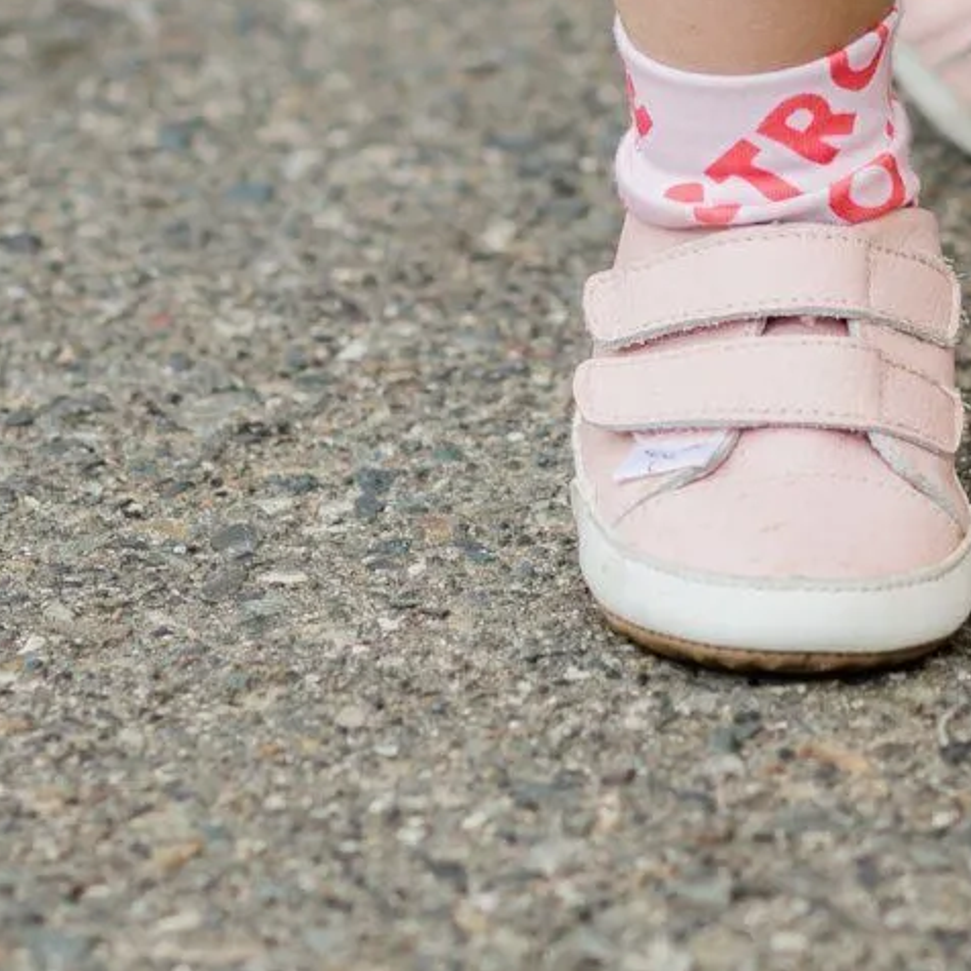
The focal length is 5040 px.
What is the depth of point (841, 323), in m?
0.87
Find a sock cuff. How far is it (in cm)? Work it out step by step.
Pixel: (765, 139)
Edges: (619, 147), (906, 131)
Size in pixels = √((906 - 619)² + (147 - 131)²) = 287 px
True size ≈ 5.0 cm
Distance from the camera = focal length × true size / size in pixels = 5040 × 5.0 / 287 = 87.8 cm
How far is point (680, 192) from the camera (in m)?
0.87
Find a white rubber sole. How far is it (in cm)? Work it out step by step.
Pixel: (776, 608)
Edges: (588, 588), (965, 621)
Size in pixels = √((965 - 588)² + (621 - 588)²) = 378 px
True size ≈ 6.4 cm
Distance from the camera = focal length × true size / size in pixels = 5040 × 6.4 / 378 = 85.3 cm
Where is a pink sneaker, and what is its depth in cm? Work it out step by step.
Pixel: (774, 443)
Edges: (757, 227), (796, 670)
Size in pixels = √((796 - 757)² + (670 - 227)²) = 445 px
True size ≈ 7.6 cm
Distance from the camera = focal length × true size / size in pixels = 5040 × 7.6 / 445 = 86.1 cm
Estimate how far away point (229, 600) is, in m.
0.89
